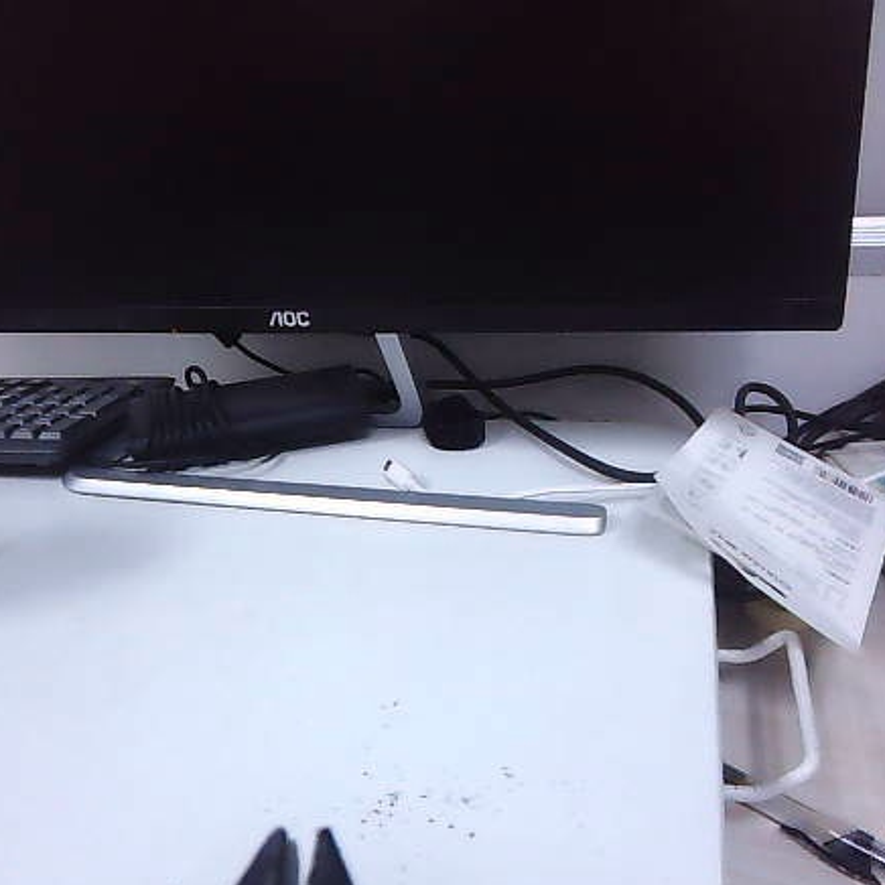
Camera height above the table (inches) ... 8.3
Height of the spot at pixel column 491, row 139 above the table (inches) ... 7.1
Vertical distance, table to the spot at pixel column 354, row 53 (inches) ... 8.7
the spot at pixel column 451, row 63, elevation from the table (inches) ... 8.4
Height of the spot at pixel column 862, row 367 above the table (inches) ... 0.9
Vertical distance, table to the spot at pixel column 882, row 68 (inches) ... 7.7
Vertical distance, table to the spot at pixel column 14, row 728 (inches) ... 0.0
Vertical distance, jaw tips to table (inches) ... 5.4
